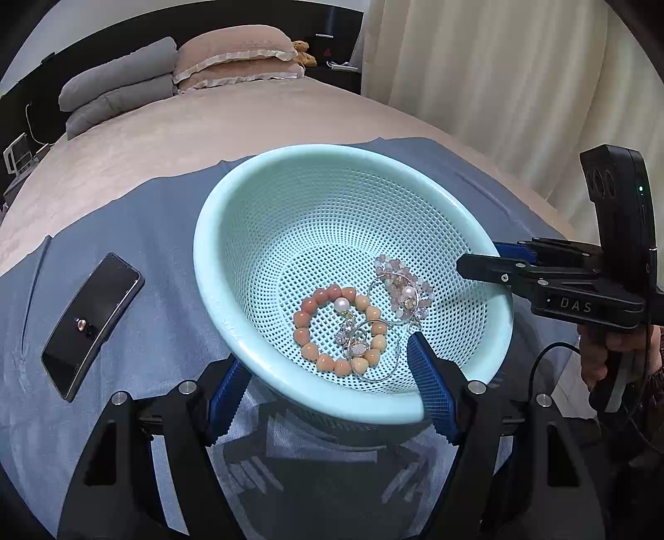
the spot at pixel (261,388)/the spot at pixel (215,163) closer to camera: the spot at pixel (261,388)
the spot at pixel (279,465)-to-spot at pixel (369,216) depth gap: 99 mm
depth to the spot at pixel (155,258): 224 mm
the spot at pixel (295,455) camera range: 139 mm
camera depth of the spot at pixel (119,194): 291 mm
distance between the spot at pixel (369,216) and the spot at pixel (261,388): 173 mm
